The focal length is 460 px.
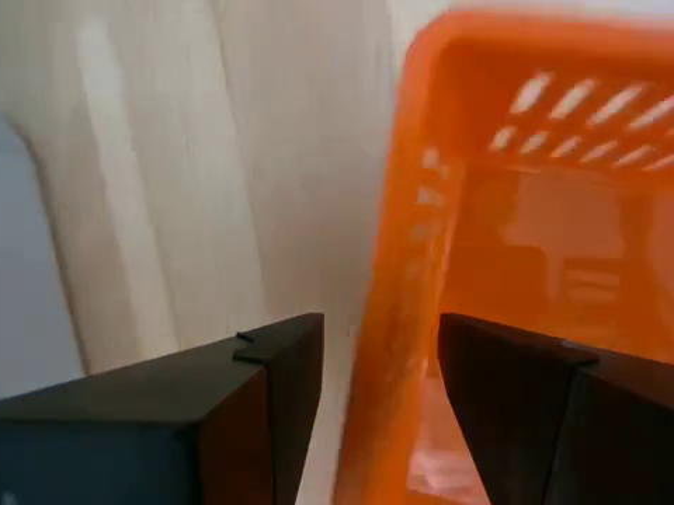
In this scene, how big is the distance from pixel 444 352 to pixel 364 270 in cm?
3.6

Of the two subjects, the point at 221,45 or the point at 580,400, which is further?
the point at 221,45

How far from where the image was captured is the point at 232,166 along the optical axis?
0.137m

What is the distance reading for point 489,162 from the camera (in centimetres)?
12.0

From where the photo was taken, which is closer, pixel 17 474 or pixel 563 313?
pixel 17 474

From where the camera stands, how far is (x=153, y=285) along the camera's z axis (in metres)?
0.146

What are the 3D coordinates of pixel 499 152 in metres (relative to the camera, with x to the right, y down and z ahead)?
(0.041, -0.026, 0.116)

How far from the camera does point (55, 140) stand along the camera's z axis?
152 millimetres

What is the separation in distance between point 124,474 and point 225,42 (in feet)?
0.421

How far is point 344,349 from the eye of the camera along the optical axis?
13.2cm

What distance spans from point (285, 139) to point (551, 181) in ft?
0.241

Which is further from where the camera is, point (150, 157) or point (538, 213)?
point (150, 157)

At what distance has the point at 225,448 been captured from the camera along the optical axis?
0.037m

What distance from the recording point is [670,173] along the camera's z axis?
0.110 metres

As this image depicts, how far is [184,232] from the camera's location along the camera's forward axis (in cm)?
14.2

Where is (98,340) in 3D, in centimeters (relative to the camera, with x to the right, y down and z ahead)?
(-7.9, 2.9, 15.2)

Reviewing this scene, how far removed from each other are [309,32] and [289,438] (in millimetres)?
109

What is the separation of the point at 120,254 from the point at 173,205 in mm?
26

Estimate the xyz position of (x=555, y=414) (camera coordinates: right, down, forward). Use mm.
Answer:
(30, 22, 62)

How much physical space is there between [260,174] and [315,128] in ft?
0.069

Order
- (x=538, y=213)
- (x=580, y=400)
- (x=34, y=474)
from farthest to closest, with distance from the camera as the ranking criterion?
(x=538, y=213)
(x=580, y=400)
(x=34, y=474)

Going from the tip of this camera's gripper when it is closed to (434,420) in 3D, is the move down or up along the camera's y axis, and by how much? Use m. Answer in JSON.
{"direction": "down", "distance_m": 0.028}

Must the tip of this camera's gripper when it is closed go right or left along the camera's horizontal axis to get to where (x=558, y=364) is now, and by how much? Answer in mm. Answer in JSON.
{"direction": "right", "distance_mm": 21}

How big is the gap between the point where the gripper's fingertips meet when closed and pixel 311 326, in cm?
2.5

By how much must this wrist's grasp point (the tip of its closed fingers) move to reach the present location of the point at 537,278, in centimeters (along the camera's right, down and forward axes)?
(4.2, -1.3, 1.1)

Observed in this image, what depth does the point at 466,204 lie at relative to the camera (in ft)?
0.405

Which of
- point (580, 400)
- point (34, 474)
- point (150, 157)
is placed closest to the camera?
point (34, 474)
